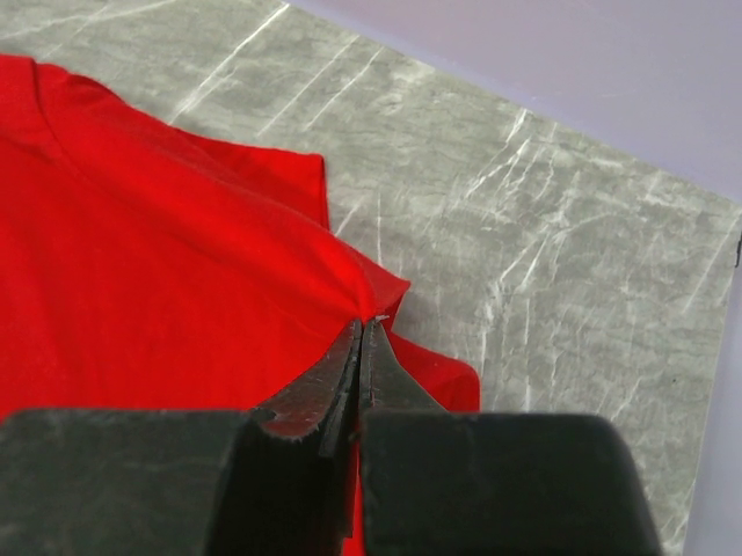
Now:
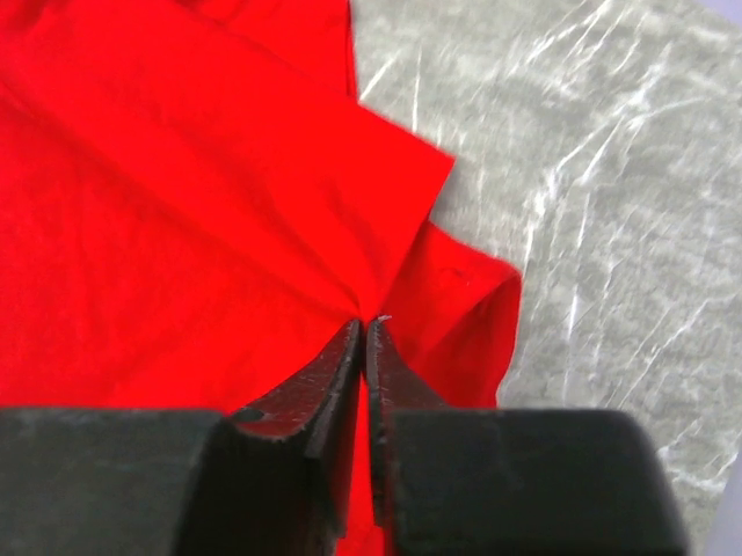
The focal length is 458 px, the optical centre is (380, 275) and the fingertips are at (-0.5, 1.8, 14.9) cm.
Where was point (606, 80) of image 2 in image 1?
[531, 205]
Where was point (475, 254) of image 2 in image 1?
[439, 354]
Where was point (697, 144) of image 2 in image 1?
[611, 249]
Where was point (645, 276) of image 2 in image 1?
[584, 363]
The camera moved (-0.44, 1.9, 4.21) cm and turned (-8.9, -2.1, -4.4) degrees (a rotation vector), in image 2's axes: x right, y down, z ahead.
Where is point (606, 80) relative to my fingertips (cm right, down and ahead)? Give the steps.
In image 1: (531, 205)
Lens distortion: small
Without the rotation = (531, 205) rotated by (8.9, 2.1, 4.4) degrees = (564, 142)
Parallax in y = 142 - 80 = 62 px
Pixels from centre = 142 - 275 = -133 px
Depth = (focal length * move down - pixels from centre * move ahead) / parallax = (458 * 1.9 - (-133) * 4.21) / 62 = (870.2 - (-559.93)) / 62 = 1430.13 / 62 = 23.1 cm
Right of the camera ≈ 11.6 cm
Down from the camera ≈ -10.0 cm
From the fingertips = (right, down, depth) - fingertips = (11.6, -10.0, 23.1) - (-0.5, 1.8, 14.9) = (12.1, -11.8, 8.2) cm
If I closed now, would that point be between the fingertips? no
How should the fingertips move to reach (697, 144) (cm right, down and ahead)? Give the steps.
In image 1: (611, 249)
Lens distortion: small
Without the rotation = (611, 249) rotated by (8.9, 2.1, 4.4) degrees = (641, 195)
Parallax in x = 641 - 697 = -56 px
Pixels from centre = 641 - 380 = 261 px
Depth = (focal length * move right - pixels from centre * move ahead) / parallax = (458 * (-0.44) - 261 * 4.21) / (-56) = (-201.52 - 1098.81) / (-56) = -1300.33 / (-56) = 23.2 cm
Right of the camera ≈ 16.3 cm
Down from the camera ≈ -6.8 cm
From the fingertips = (right, down, depth) - fingertips = (16.3, -6.8, 23.2) - (-0.5, 1.8, 14.9) = (16.8, -8.6, 8.3) cm
If I closed now, would that point be between the fingertips? no
